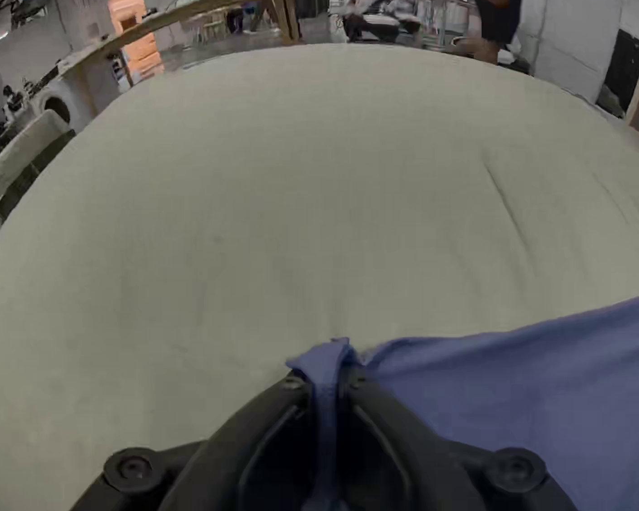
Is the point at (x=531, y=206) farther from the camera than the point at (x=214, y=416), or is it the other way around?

the point at (x=531, y=206)

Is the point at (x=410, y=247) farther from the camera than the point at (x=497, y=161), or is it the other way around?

the point at (x=497, y=161)

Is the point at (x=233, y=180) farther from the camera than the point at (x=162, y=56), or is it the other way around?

the point at (x=162, y=56)

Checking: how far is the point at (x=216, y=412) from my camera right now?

4.1 inches

